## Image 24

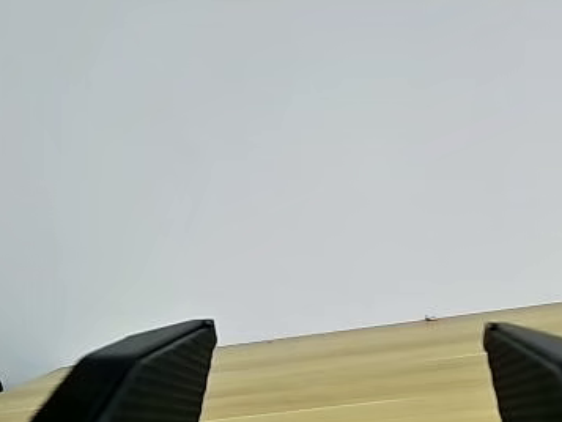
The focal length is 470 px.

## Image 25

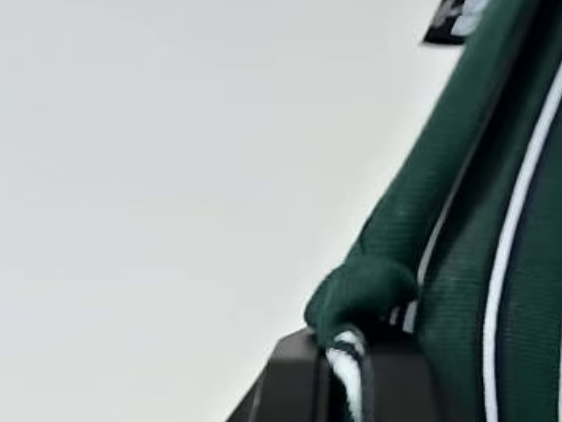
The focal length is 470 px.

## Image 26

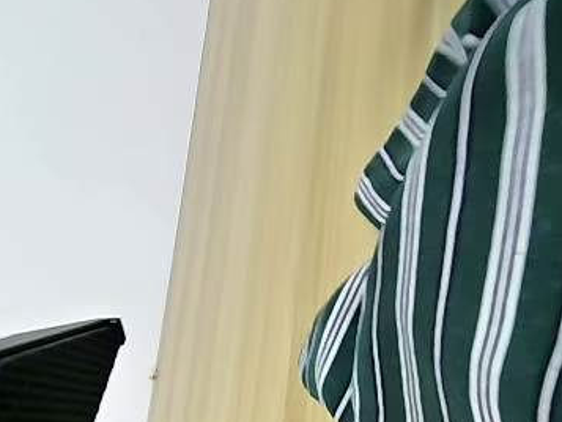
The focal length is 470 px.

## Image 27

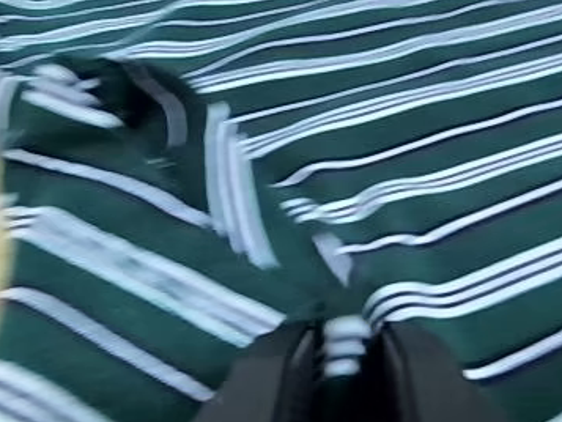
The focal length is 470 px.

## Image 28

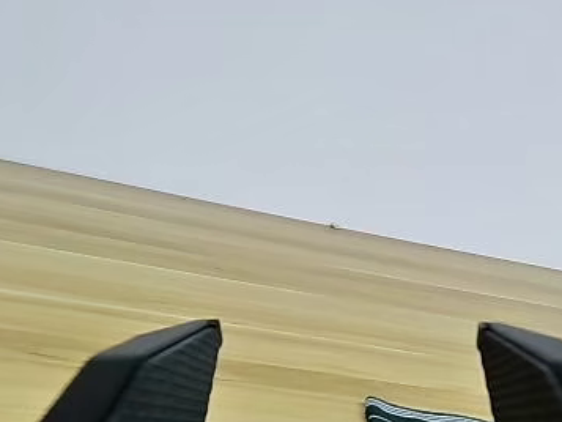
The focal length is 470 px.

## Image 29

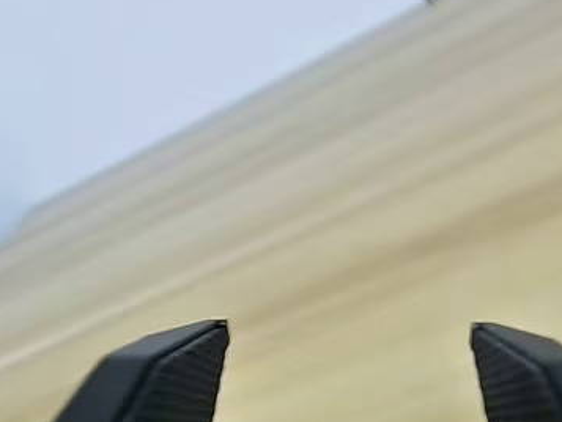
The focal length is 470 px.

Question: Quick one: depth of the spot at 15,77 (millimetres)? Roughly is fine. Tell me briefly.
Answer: I'd estimate 712 millimetres.

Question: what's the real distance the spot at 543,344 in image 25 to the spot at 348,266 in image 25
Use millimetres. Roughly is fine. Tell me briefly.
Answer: It's about 45 millimetres.

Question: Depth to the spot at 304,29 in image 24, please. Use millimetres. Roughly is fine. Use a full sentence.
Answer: The camera is 740 millimetres from the spot at 304,29 in image 24.

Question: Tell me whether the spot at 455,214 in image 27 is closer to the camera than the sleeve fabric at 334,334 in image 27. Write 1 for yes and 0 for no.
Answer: 0

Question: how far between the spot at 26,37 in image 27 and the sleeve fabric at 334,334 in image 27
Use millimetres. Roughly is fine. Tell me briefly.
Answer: They're about 165 millimetres apart.

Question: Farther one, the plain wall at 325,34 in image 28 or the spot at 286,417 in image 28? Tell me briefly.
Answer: The plain wall at 325,34 in image 28 is farther.

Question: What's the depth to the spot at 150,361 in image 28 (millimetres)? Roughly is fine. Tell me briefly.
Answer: 71 millimetres, roughly.

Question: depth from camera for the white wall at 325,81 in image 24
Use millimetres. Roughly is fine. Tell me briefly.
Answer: 741 millimetres, roughly.

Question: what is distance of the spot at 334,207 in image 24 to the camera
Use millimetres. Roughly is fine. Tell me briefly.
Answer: Roughly 748 millimetres from the viewpoint.

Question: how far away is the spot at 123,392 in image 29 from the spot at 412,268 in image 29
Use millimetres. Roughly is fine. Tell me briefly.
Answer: It's about 197 millimetres.

